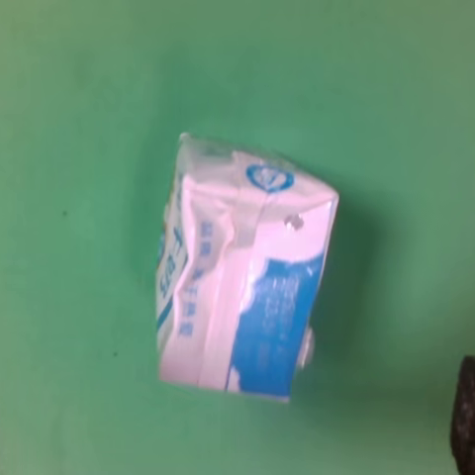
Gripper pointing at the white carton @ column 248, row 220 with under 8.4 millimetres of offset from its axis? nope
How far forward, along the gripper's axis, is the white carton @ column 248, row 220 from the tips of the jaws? 5.7 centimetres
